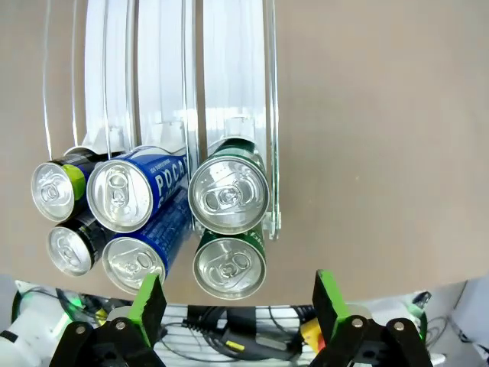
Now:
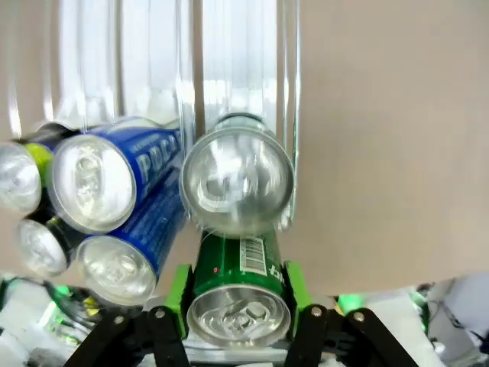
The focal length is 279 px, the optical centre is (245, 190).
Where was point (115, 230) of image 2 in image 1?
[135, 232]
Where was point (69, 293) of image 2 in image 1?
[81, 306]
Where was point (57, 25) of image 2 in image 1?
[79, 62]
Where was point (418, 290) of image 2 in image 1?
[414, 301]
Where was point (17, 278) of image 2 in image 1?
[31, 291]
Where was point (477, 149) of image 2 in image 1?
[457, 163]
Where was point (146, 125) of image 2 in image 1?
[160, 153]
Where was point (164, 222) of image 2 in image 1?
[173, 230]
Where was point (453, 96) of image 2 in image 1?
[429, 117]
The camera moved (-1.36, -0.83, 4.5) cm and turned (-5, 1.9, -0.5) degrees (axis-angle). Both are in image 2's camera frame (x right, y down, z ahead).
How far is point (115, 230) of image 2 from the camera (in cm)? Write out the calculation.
In image 1: (135, 232)
Lens distortion: too large to triangulate
Depth: about 13.9 cm
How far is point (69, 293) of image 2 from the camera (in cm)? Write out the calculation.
In image 1: (81, 306)
Lens distortion: too large to triangulate
Depth: about 50.6 cm
